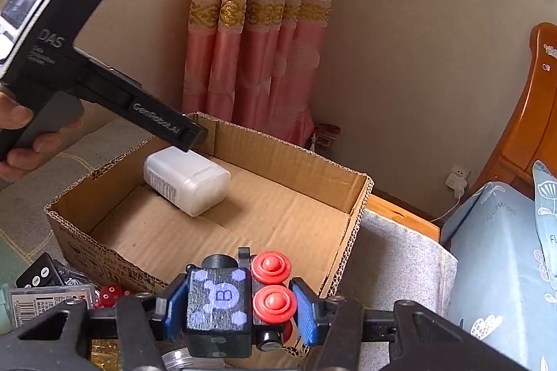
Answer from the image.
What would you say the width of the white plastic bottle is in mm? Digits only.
64
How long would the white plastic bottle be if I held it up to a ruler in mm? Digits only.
98
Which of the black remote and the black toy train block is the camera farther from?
black remote
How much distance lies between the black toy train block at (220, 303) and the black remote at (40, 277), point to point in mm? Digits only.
241
